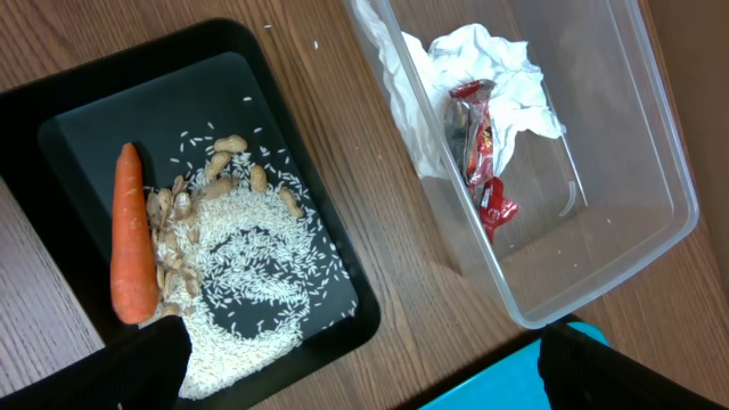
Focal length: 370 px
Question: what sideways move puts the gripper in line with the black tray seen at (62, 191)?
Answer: 22.8 centimetres left

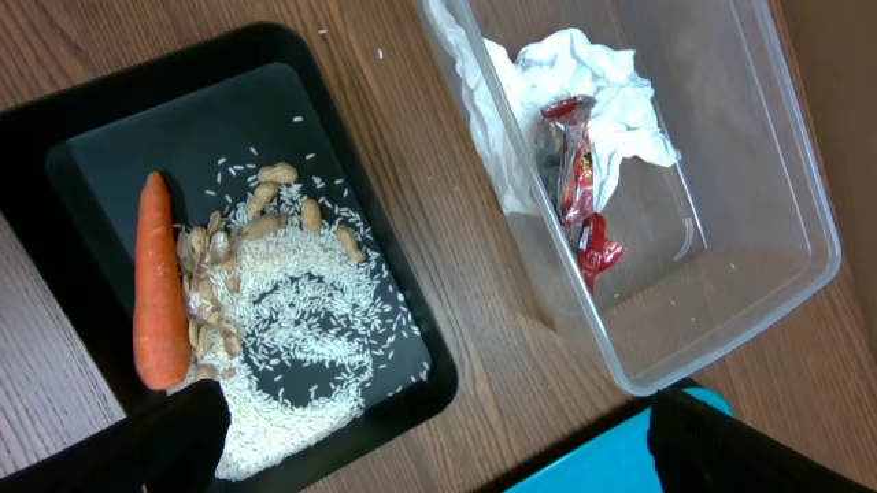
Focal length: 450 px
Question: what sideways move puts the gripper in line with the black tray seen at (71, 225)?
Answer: 22.9 centimetres left

